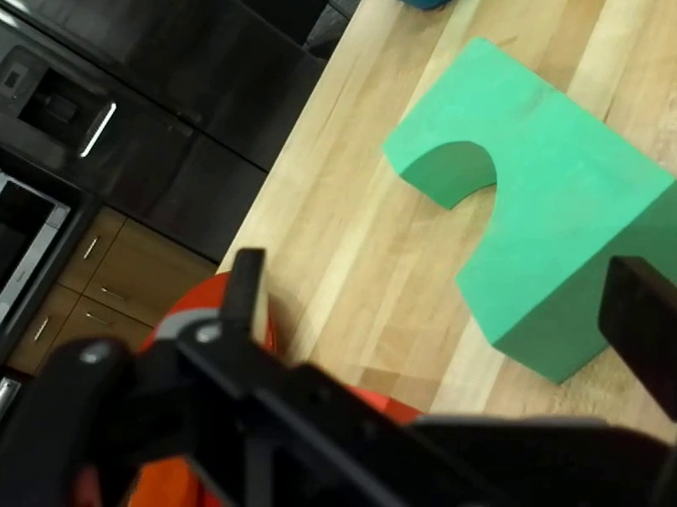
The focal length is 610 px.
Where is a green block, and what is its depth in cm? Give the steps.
Position in the image: (566, 190)
Edge pixels: (463, 300), (612, 130)
Span in pixels = sqrt((612 - 463)^2 + (300 - 130)^2) = 226 px
True span ≈ 7.6 cm
Depth = focal length * true span / span in pixels = 610 * 7.6 / 226 = 20.5 cm
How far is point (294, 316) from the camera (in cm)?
38.9
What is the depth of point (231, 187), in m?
2.109
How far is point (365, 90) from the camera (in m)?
0.469
